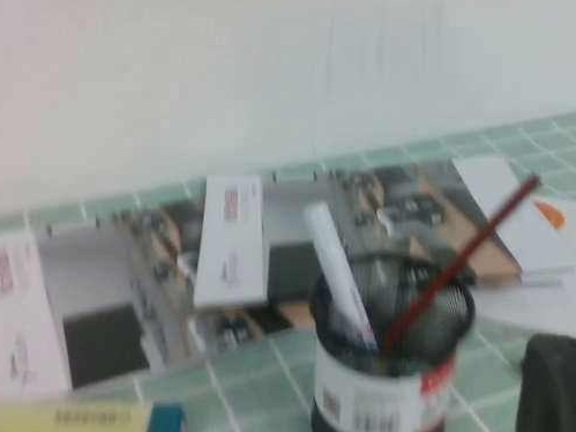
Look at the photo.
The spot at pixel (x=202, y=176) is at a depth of 77 cm.
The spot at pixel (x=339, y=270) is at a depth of 41 cm.
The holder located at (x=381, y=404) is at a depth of 40 cm.
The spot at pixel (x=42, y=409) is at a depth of 45 cm.
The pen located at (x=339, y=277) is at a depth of 41 cm.
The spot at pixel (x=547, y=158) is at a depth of 79 cm.
